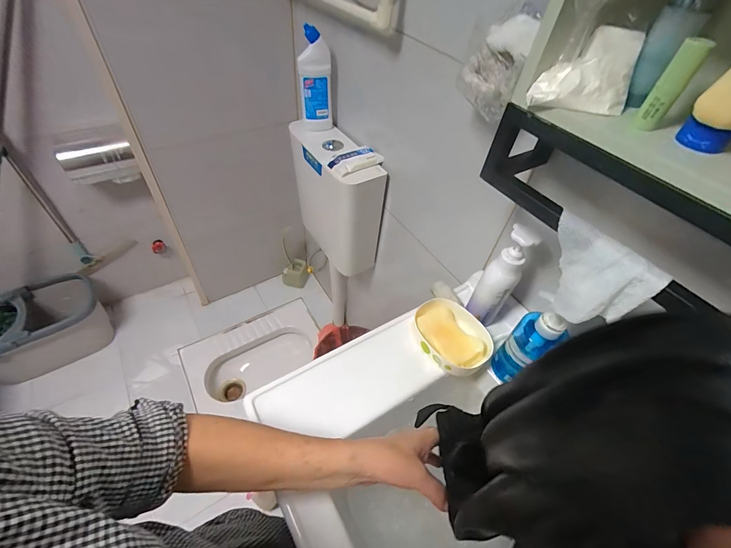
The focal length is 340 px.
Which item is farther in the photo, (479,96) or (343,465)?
(479,96)

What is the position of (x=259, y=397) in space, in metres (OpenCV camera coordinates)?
(-0.160, 0.186, 0.521)

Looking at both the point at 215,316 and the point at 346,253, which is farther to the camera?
the point at 215,316

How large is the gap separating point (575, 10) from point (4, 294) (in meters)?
1.833

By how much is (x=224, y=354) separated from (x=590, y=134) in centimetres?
153.2

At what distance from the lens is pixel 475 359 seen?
0.567m

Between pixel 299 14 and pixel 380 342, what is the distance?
1.016m

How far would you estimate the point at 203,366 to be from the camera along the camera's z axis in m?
1.479

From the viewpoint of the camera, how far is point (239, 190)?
4.755 ft

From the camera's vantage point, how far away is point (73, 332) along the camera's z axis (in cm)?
128.7

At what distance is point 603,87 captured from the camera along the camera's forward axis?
33.6cm

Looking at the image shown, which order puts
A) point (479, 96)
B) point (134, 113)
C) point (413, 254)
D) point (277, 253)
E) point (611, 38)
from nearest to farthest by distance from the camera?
point (611, 38) → point (479, 96) → point (134, 113) → point (413, 254) → point (277, 253)

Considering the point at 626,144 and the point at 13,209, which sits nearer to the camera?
the point at 626,144

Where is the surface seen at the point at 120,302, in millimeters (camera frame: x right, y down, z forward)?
(-1172, 136, 1631)

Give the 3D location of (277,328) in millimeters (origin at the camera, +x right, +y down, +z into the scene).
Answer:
(-428, 266, 1667)

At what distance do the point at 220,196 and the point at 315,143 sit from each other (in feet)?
2.137

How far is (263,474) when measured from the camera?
345 millimetres

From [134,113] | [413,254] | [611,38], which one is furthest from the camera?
[413,254]

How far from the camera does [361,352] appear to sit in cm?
58.3

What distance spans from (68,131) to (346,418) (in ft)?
3.962

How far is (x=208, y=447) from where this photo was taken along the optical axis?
1.097 ft

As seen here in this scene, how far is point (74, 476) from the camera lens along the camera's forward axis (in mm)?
236

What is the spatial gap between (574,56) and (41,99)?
1.313m
